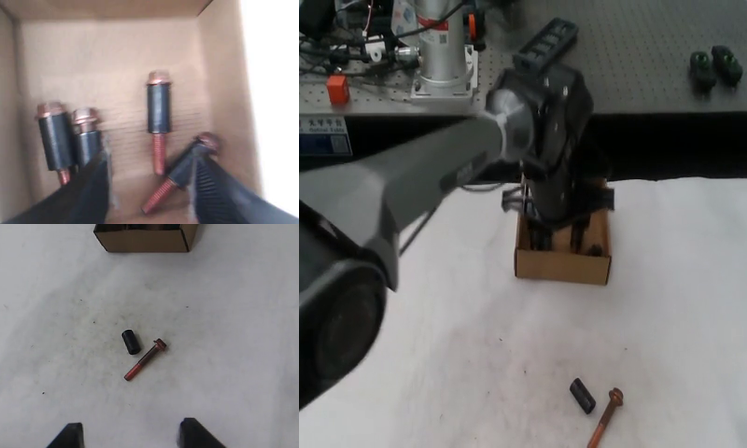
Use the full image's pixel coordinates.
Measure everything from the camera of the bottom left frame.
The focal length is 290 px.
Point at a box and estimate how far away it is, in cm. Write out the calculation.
Position in the image: (143, 240)
Edge pixels: (96, 238), (194, 238)
Apparent size = 194 - 96 = 98 px
Actual size ~ 15.7 cm
Distance from the camera = focal length * actual size / apparent size = 290 * 15.7 / 98 = 46.5 cm
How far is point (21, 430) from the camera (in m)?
0.450
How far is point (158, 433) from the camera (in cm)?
36.9
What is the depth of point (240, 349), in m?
0.364
